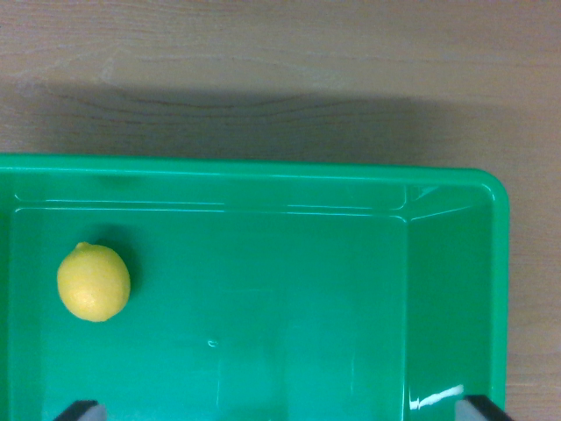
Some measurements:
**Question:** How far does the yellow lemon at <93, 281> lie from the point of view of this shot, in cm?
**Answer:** 41 cm

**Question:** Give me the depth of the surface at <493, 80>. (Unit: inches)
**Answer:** 19 in

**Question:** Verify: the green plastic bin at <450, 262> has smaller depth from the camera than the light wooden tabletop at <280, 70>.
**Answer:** yep

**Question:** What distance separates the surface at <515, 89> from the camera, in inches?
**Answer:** 19 in

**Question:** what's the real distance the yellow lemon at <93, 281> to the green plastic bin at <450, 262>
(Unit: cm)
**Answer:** 27 cm

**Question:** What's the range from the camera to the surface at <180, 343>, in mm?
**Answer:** 467 mm

